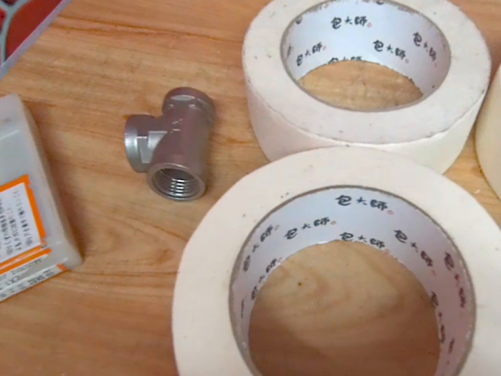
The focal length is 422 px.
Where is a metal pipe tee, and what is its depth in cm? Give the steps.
Position in the image: (171, 140)
Edges: (159, 194), (176, 88)
Span in the image = sqrt((176 - 159)^2 + (194 - 88)^2) = 107 px
Actual span: about 4.9 cm
Distance = focal length * actual span / span in the image = 422 * 4.9 / 107 = 19.3 cm
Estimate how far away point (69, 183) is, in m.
0.207
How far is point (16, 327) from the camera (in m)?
0.170
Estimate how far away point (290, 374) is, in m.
0.161
